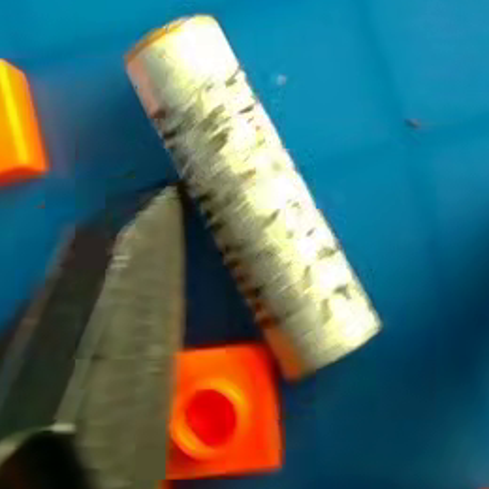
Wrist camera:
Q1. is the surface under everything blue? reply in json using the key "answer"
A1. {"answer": "yes"}

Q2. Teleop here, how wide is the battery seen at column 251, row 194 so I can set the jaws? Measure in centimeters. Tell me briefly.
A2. For the battery seen at column 251, row 194, the width is 1.3 centimeters.

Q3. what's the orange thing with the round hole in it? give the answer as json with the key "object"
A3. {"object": "plastic block"}

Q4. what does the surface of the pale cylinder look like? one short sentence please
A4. it's silvery white with lots of dark, patchy flecks.

